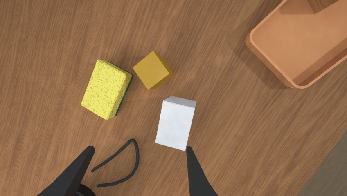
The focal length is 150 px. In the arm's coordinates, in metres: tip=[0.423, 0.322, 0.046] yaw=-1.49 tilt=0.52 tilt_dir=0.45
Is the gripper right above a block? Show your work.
Block: at (176, 122)
Spot straight below the gripper: (164, 121)
Gap right in the picture ≈ 0.015 m
Gap up in the picture ≈ -0.001 m
Picture right, in the arm's axes = (cos(yaw), sin(yaw)) = (cos(-1.49), sin(-1.49)) = (0.081, -0.997)
Picture up, in the arm's axes = (-sin(yaw), cos(yaw)) = (0.997, 0.081)
Move = gap right × picture right + gap up × picture up = 0.015 × (0.081, -0.997) + (-0.001) × (0.997, 0.081) = (0.000, -0.015) m
New position = tip + move = (0.423, 0.322) + (0.000, -0.015) = (0.423, 0.307) m
Distance to move = √(0.000² + (-0.015)²) = 0.015 m
Lined up (within 0.02 m)? 0.015 < 0.02, so yes
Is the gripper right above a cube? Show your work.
Cube: at (153, 70)
Spot straight below the gripper: (164, 121)
Gap right in the picture ≈ -0.022 m
Gap up in the picture ≈ 0.065 m
Picture right, in the arm's axes = (cos(yaw), sin(yaw)) = (cos(-1.49), sin(-1.49)) = (0.081, -0.997)
Picture up, in the arm's axes = (-sin(yaw), cos(yaw)) = (0.997, 0.081)
Move = gap right × picture right + gap up × picture up = -0.022 × (0.081, -0.997) + 0.065 × (0.997, 0.081) = (0.063, 0.027) m
New position = tip + move = (0.423, 0.322) + (0.063, 0.027) = (0.486, 0.349) m
Distance to move = √(0.063² + 0.027²) = 0.069 m
Lined up (within 0.02 m)? 0.069 ≥ 0.02, so no
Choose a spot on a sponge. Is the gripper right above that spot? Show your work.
Sponge: at (106, 89)
Spot straight below the gripper: (164, 121)
Gap right in the picture ≈ -0.103 m
Gap up in the picture ≈ 0.036 m
Picture right, in the arm's axes = (cos(yaw), sin(yaw)) = (cos(-1.49), sin(-1.49)) = (0.081, -0.997)
Picture up, in the arm's axes = (-sin(yaw), cos(yaw)) = (0.997, 0.081)
Move = gap right × picture right + gap up × picture up = -0.103 × (0.081, -0.997) + 0.036 × (0.997, 0.081) = (0.028, 0.106) m
New position = tip + move = (0.423, 0.322) + (0.028, 0.106) = (0.451, 0.428) m
Distance to move = √(0.028² + 0.106²) = 0.110 m
Lined up (within 0.02 m)? 0.110 ≥ 0.02, so no
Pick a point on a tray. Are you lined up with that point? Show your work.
Tray: at (301, 41)
Spot straight below the gripper: (164, 121)
Gap right in the picture ≈ 0.177 m
Gap up in the picture ≈ 0.107 m
Picture right, in the arm's axes = (cos(yaw), sin(yaw)) = (cos(-1.49), sin(-1.49)) = (0.081, -0.997)
Picture up, in the arm's axes = (-sin(yaw), cos(yaw)) = (0.997, 0.081)
Move = gap right × picture right + gap up × picture up = 0.177 × (0.081, -0.997) + 0.107 × (0.997, 0.081) = (0.121, -0.168) m
New position = tip + move = (0.423, 0.322) + (0.121, -0.168) = (0.544, 0.154) m
Distance to move = √(0.121² + (-0.168)²) = 0.207 m
Lined up (within 0.02 m)? 0.207 ≥ 0.02, so no
